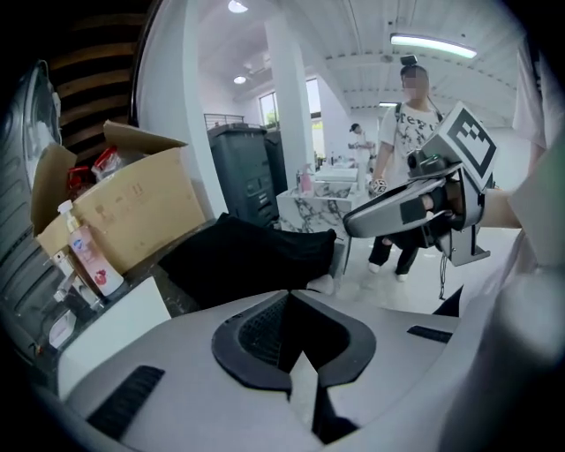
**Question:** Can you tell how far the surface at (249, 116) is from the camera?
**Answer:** Close to 17.7 ft.

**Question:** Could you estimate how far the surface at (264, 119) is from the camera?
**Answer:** 17.6 ft.

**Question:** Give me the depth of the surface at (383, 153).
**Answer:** Close to 2.2 ft.

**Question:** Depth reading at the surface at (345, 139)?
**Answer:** It's roughly 14.2 ft from the lens.

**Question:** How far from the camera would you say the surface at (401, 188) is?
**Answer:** Approximately 0.5 ft.

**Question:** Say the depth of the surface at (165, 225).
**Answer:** Roughly 1.1 ft from the viewpoint.

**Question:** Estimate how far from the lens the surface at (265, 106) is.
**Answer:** Maybe 16.4 ft.

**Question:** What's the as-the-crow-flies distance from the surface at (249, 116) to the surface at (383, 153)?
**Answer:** ~23.7 ft

